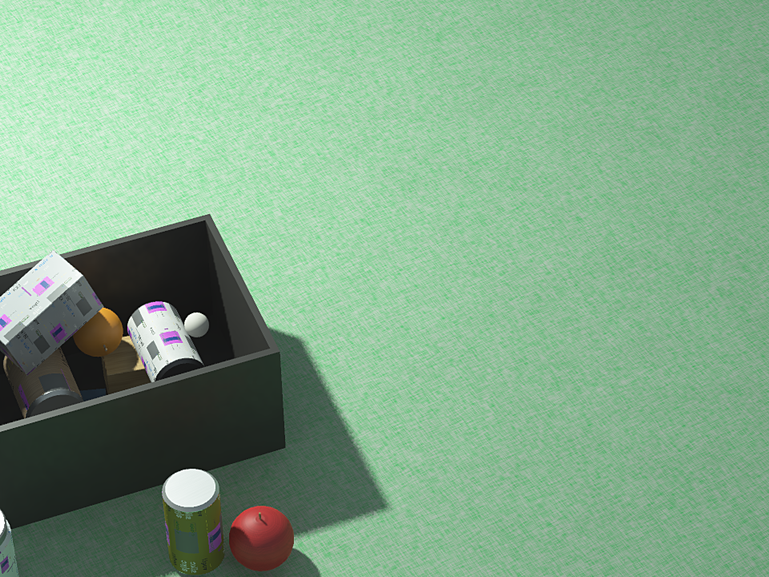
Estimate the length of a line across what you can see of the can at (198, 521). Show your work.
Actual size: about 6.4 cm
Edges: (166, 525), (221, 519)
Apparent size = sqrt((221 - 166)^2 + (525 - 519)^2) = 55 px
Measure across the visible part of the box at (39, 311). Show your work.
Actual size: about 9.1 cm
Edges: (15, 284), (66, 340)
Apparent size = sqrt((66 - 15)^2 + (340 - 284)^2) = 76 px
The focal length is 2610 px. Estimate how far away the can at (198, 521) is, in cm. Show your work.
Distance = focal length * actual size / apparent size = 2610 * 6.4 / 55 = 303.7 cm
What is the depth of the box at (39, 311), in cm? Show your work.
Distance = focal length * actual size / apparent size = 2610 * 9.1 / 76 = 312.5 cm
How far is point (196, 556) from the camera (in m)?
3.046
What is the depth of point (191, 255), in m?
3.296
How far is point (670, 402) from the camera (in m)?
3.263
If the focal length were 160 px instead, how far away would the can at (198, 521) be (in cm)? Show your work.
Distance = focal length * actual size / apparent size = 160 * 6.4 / 55 = 18.6 cm
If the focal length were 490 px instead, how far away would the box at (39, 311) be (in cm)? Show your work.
Distance = focal length * actual size / apparent size = 490 * 9.1 / 76 = 58.7 cm
